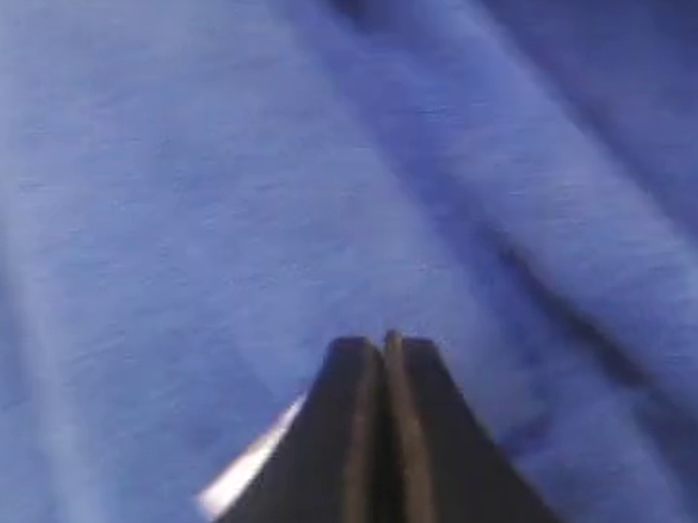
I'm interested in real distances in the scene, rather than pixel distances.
<question>Please determine how far apart the spot at pixel (600, 25) and the spot at pixel (35, 231) are. Round it. Don't use digits.</question>
<answer>nine centimetres</answer>
<question>i need the depth for the spot at pixel (683, 168)
Round it. Don't use digits.</question>
<answer>fifteen centimetres</answer>
<question>Estimate the camera's range to the spot at pixel (283, 10). Round it. Don't use digits.</question>
<answer>thirteen centimetres</answer>
<question>camera to the spot at pixel (560, 422) distance pls
Round it. Don't use digits.</question>
<answer>fourteen centimetres</answer>
